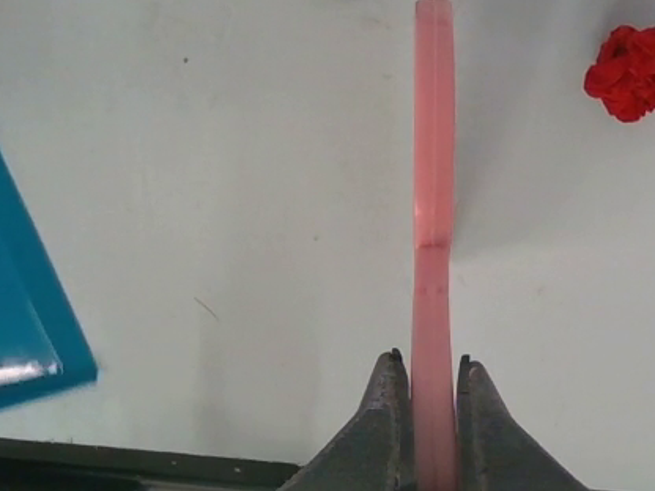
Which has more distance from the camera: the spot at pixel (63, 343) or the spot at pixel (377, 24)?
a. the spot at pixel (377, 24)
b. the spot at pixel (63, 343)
b
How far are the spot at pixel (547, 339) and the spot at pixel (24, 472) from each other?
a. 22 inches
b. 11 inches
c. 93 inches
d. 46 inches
b
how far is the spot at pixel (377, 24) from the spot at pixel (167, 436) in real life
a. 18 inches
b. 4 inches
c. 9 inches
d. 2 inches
c
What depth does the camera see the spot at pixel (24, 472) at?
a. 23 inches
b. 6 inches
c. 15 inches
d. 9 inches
c
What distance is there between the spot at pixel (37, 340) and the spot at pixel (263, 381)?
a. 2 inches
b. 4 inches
b
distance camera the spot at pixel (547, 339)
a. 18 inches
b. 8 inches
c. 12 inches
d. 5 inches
c
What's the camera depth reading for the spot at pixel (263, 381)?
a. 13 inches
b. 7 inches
a
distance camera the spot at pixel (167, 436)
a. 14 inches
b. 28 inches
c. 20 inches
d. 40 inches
a
